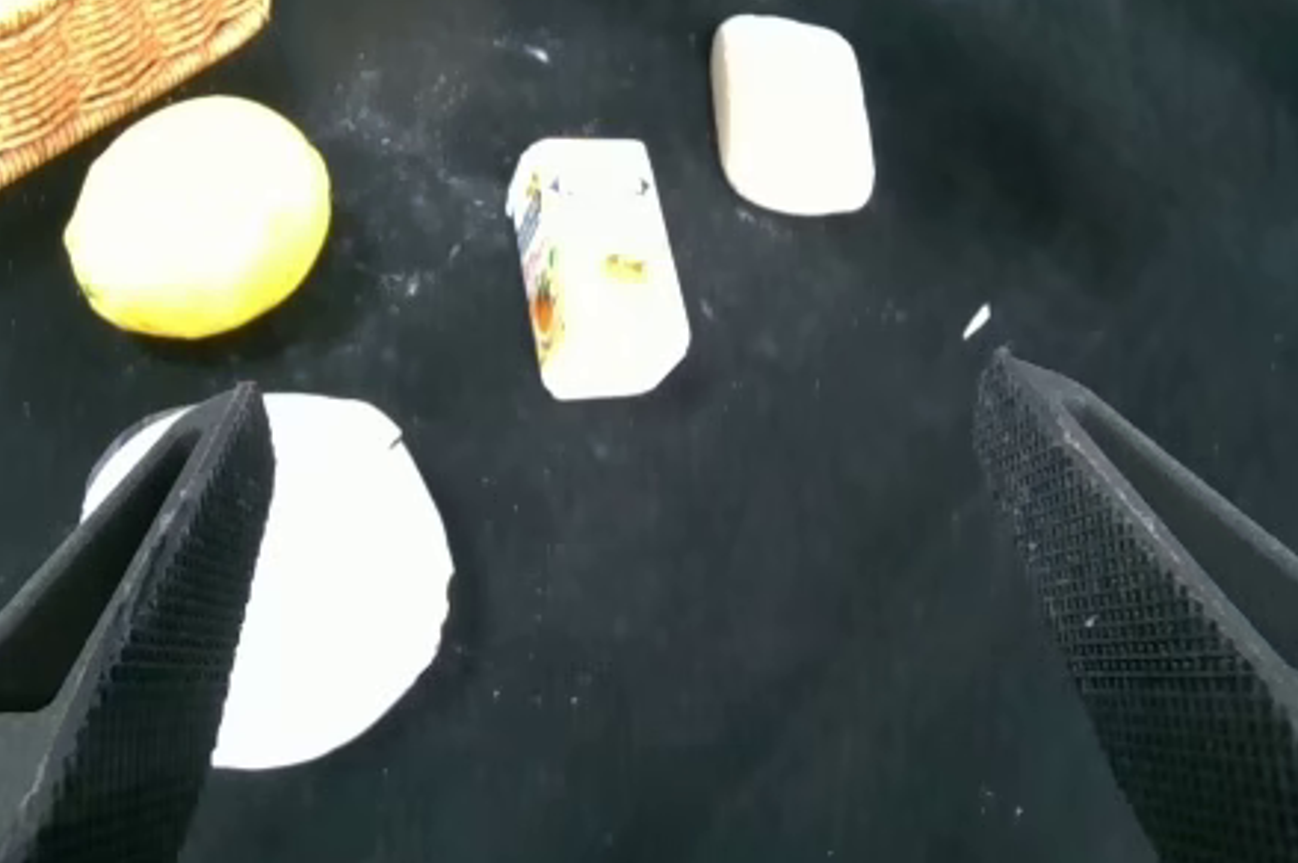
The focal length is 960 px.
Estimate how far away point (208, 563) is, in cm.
9.8
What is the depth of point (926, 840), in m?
0.308
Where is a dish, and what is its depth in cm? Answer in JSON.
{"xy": [329, 616], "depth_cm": 26.5}
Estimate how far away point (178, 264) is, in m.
0.269
